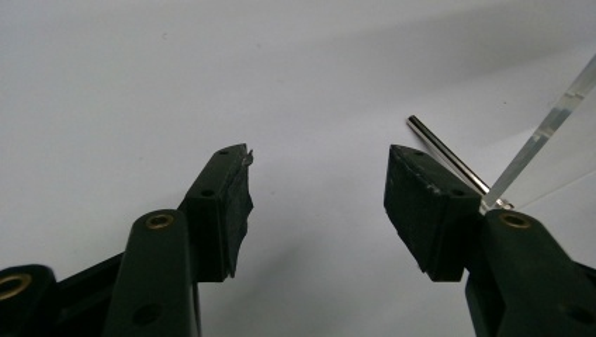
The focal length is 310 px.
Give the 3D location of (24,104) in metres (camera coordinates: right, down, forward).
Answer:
(-0.143, -0.034, 0.159)

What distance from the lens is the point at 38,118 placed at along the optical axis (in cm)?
15.5

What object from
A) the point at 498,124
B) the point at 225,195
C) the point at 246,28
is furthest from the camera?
the point at 246,28

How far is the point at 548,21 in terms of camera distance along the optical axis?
0.861 ft

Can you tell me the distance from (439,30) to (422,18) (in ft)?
0.055

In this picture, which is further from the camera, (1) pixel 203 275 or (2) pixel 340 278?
(2) pixel 340 278

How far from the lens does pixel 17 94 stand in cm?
16.1

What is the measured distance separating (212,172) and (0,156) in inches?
5.09

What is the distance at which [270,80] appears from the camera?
7.40 inches

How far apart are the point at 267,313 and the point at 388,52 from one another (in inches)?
7.29

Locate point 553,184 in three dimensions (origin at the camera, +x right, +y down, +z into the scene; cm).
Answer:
(14.4, 0.9, 17.1)

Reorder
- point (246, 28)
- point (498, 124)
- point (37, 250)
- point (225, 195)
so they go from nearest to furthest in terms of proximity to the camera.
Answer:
1. point (225, 195)
2. point (37, 250)
3. point (498, 124)
4. point (246, 28)

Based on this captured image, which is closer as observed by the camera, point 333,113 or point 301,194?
point 301,194

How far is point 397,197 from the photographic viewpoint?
10.0 centimetres

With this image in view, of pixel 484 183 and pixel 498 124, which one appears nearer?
pixel 484 183

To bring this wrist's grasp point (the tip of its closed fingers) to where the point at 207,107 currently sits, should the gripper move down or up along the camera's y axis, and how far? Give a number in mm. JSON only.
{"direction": "up", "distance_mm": 36}

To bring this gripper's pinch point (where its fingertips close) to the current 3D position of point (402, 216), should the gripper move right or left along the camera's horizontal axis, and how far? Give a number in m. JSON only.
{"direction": "right", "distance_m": 0.023}

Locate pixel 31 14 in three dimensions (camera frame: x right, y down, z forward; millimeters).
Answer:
(-169, -98, 193)

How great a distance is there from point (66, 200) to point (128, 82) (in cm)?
7.5

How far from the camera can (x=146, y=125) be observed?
16.1 cm

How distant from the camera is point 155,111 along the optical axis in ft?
0.544

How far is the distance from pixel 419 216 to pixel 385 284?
0.059 metres

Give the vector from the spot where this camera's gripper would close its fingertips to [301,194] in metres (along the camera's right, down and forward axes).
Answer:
(-0.008, 0.011, 0.039)

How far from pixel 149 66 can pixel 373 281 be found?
0.172m

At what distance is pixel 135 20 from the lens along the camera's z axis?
7.97 inches

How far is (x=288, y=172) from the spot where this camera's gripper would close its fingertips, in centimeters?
4.7

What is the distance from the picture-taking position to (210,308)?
0.393 feet
